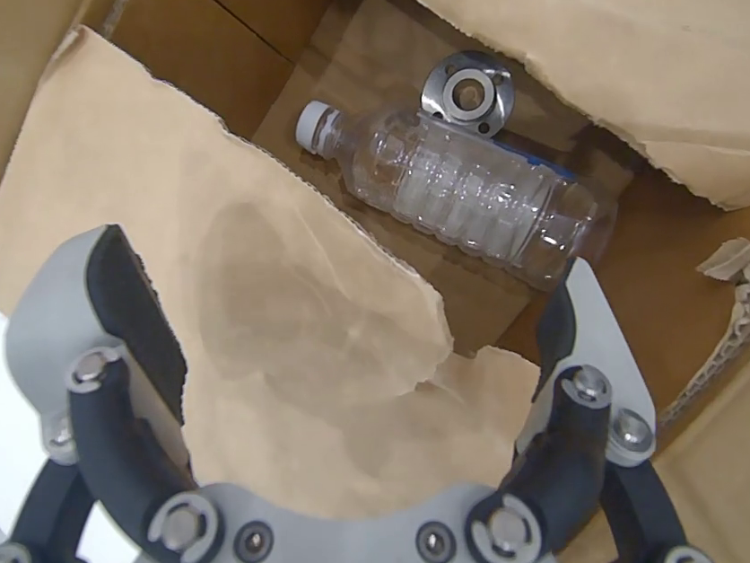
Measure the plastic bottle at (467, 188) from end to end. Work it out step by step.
True size ≈ 18.6 cm
Endpoints: (304, 109), (599, 253)
Size in the image = √((599 - 304)² + (253 - 109)²) = 328 px
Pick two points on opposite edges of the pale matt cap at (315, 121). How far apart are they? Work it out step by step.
True size ≈ 2.9 cm
Endpoints: (303, 146), (325, 102)
Size in the image = √((325 - 303)² + (146 - 102)²) = 49 px
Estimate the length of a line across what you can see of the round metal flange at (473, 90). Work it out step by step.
True size ≈ 5.3 cm
Endpoints: (430, 73), (512, 106)
Size in the image = √((512 - 430)² + (106 - 73)²) = 88 px
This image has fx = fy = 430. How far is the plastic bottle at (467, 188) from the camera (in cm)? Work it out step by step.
Distance = focal length · true size / size in the image = 430 · 18.6 / 328 = 24.4 cm
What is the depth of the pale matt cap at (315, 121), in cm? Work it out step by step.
Distance = focal length · true size / size in the image = 430 · 2.9 / 49 = 25.4 cm
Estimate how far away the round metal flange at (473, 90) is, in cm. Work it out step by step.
Distance = focal length · true size / size in the image = 430 · 5.3 / 88 = 25.9 cm
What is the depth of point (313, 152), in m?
0.264
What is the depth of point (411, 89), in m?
0.276
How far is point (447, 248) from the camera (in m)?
0.284
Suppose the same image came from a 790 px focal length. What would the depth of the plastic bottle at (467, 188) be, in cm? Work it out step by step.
Distance = focal length · true size / size in the image = 790 · 18.6 / 328 = 44.8 cm
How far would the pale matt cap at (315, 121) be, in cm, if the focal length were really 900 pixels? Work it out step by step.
Distance = focal length · true size / size in the image = 900 · 2.9 / 49 = 53.3 cm
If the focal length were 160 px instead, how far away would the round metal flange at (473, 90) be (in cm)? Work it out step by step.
Distance = focal length · true size / size in the image = 160 · 5.3 / 88 = 9.6 cm
